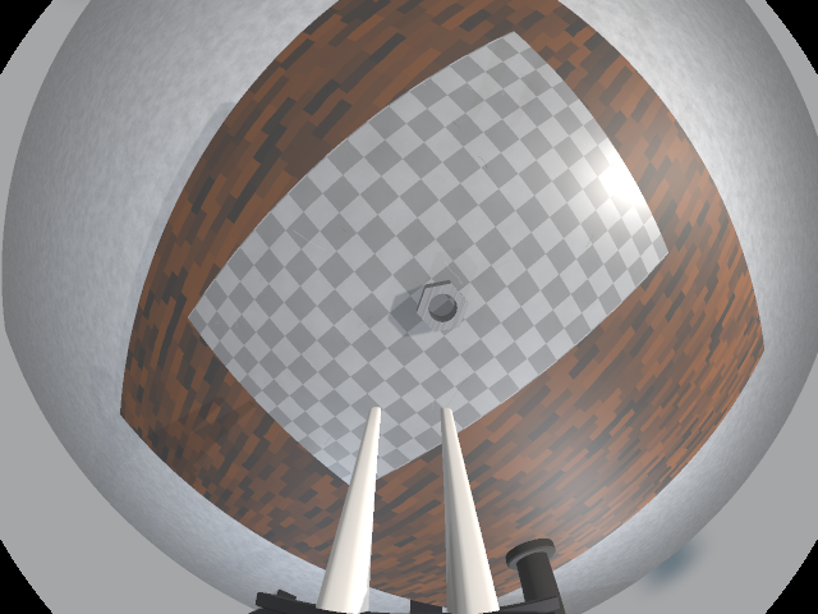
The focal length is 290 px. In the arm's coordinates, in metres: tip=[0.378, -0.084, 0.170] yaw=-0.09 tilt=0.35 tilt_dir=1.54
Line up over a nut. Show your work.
Nut: at (449, 317)
Going straight down, the gripper lands at: (414, 331)
Offset right in the picture: about 0.031 m
Offset up in the picture: about 0.017 m
Picture right, in the arm's axes = (cos(yaw), sin(yaw)) = (cos(-0.09), sin(-0.09)) = (0.996, -0.090)
Picture up, in the arm's axes = (-sin(yaw), cos(yaw)) = (0.090, 0.996)
Move = offset right * picture right + offset up * picture up = 0.031 * (0.996, -0.090) + 0.017 * (0.090, 0.996) = (0.032, 0.014) m
New position = tip + move = (0.378, -0.084) + (0.032, 0.014) = (0.410, -0.070) m
Length of the move = sqrt(0.032^2 + 0.014^2) = 0.035 m
Lined up to begin with (within 0.02 m)? 0.035 >= 0.02, so no
